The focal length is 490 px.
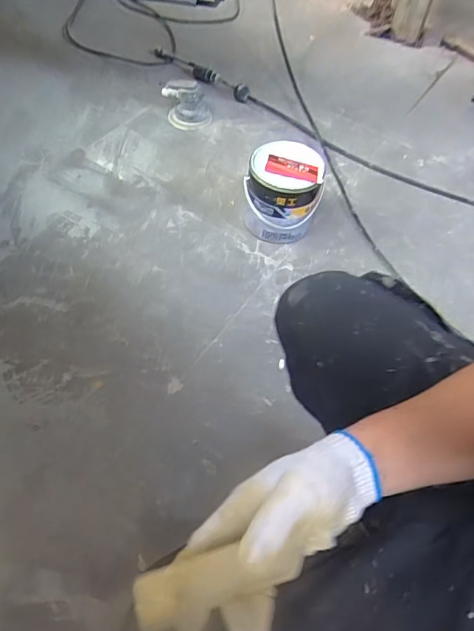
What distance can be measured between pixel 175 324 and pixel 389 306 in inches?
20.02

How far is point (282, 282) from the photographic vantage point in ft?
3.402

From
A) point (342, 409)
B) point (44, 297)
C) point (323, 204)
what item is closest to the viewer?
point (342, 409)

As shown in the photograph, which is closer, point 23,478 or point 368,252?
point 23,478

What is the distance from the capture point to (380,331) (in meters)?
0.545

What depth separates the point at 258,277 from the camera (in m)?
1.048

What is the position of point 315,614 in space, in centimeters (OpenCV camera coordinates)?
(7.2, 27.4, 44.7)

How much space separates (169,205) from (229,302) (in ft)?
1.024

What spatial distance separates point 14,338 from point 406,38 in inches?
59.92

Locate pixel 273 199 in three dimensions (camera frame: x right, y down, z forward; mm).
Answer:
(75, -241, 1014)

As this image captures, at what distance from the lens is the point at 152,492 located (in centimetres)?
77.7

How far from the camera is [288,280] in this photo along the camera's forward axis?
104.3 cm

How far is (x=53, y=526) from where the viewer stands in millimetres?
727

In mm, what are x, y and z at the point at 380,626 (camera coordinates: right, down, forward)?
(123, 267, 421)

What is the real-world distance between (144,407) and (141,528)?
200 millimetres

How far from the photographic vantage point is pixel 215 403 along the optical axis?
2.891 feet

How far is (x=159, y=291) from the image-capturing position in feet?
3.293

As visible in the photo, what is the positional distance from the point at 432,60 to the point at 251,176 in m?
0.985

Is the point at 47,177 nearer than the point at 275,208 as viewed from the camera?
No

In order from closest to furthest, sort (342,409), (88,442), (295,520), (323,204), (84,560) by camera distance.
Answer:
(295,520), (342,409), (84,560), (88,442), (323,204)

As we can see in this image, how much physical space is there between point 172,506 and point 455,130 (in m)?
1.279

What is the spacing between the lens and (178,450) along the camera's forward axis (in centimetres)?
82.4

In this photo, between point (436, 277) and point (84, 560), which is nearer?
point (84, 560)
